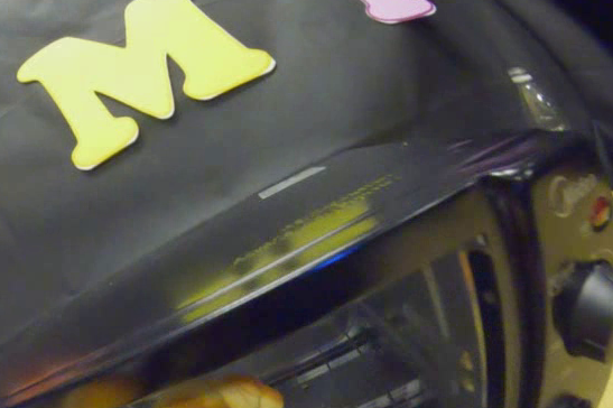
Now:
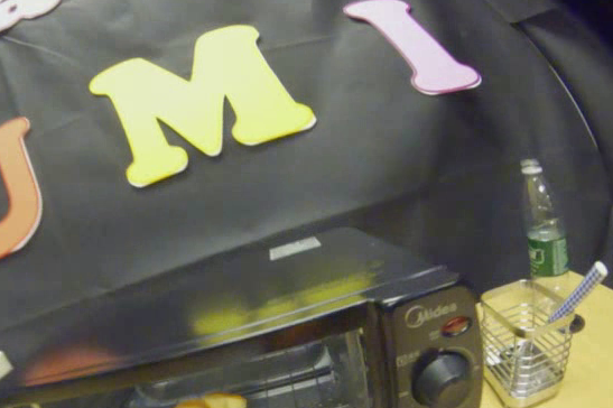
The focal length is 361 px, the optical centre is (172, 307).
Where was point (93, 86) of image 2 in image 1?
[21, 75]
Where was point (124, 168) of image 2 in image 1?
[69, 153]
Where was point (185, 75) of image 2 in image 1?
[119, 43]
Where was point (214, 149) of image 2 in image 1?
[166, 111]
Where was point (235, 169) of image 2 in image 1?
[195, 130]
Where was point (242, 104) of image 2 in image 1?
[188, 60]
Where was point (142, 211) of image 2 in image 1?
[97, 196]
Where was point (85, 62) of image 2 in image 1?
[10, 53]
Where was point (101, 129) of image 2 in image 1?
[36, 117]
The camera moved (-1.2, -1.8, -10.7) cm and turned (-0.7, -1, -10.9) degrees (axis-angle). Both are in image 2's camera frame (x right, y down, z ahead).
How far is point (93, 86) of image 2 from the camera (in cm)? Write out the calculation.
In image 1: (21, 75)
Lens distortion: too large to triangulate
Estimated depth ≈ 56.9 cm
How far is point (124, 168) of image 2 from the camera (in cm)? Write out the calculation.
In image 1: (69, 153)
Lens distortion: too large to triangulate
Estimated depth ≈ 60.0 cm
